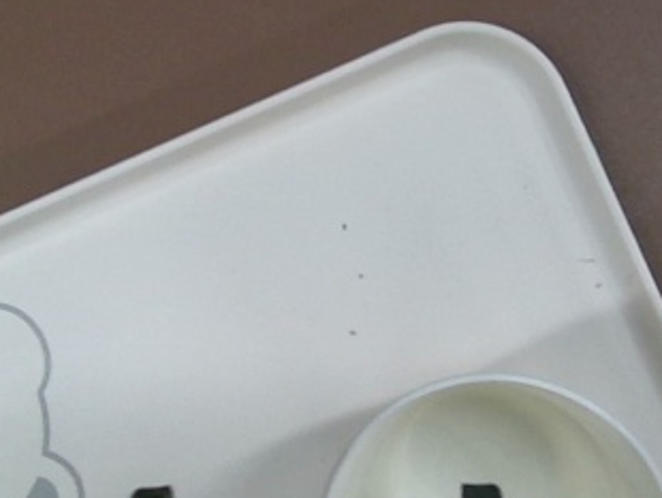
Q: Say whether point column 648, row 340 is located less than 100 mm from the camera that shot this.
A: no
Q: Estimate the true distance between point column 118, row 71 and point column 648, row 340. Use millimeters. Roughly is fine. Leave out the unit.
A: 193
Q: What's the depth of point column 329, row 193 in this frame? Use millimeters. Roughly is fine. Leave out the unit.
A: 267
